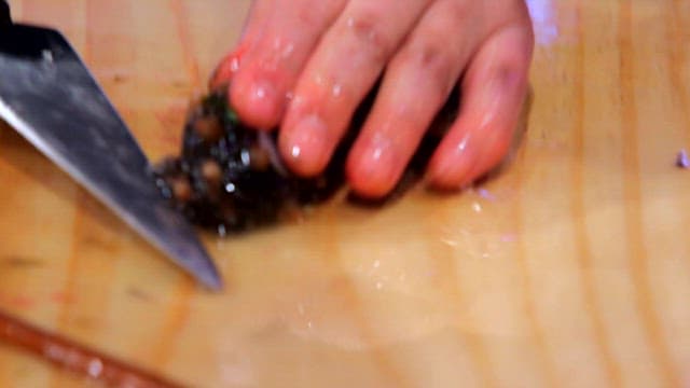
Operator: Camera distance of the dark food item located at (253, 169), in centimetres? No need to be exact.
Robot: ~53 centimetres
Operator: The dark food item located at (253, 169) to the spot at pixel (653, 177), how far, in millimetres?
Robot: ~133 millimetres
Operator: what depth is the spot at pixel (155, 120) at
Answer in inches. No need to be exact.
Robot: ~22 inches
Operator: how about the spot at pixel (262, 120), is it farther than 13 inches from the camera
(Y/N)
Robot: Y
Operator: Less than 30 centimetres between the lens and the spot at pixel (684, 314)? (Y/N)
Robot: N
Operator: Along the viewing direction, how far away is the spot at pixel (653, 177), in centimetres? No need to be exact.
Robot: ~57 centimetres
